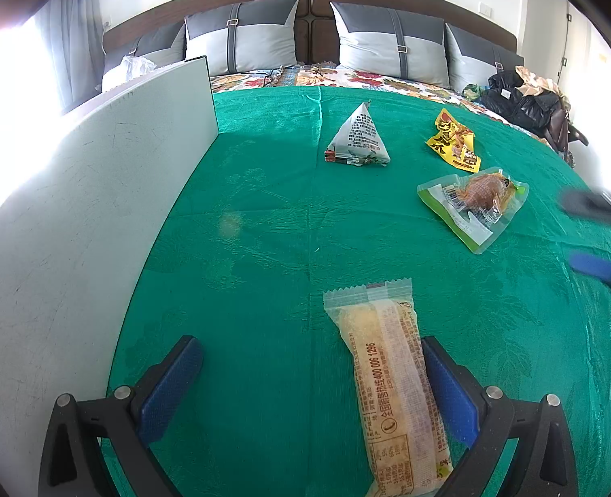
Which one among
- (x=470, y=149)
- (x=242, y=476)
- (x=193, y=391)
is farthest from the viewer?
(x=470, y=149)

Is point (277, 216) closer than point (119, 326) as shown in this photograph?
No

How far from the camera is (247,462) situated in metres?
0.07

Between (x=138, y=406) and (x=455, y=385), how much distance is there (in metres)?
0.11

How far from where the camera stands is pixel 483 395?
5.7cm

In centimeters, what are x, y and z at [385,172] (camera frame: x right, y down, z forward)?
(6.9, -6.7, 20.3)

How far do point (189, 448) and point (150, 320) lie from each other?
0.07 meters

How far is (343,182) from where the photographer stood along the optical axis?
0.19 meters

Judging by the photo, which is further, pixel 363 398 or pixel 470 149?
pixel 470 149

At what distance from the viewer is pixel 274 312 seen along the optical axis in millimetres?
121

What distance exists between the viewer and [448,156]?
0.23 metres

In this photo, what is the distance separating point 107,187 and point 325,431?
16.1 cm

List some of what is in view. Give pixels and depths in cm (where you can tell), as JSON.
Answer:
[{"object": "yellow packet", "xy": [453, 144], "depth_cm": 23.8}, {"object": "cake bar", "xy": [392, 394], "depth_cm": 8.0}, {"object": "green cloth", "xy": [263, 240], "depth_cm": 15.2}, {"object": "clear pouch", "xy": [474, 205]}, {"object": "white board", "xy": [81, 231]}, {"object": "white triangle pack", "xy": [357, 138], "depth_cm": 19.4}]

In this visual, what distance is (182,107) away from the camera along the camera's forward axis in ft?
0.56

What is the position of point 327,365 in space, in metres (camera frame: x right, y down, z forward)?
(0.010, 0.053, 0.104)

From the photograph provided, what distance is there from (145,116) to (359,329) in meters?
0.18

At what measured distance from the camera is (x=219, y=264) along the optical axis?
0.14 m

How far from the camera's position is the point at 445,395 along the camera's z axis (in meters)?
0.07
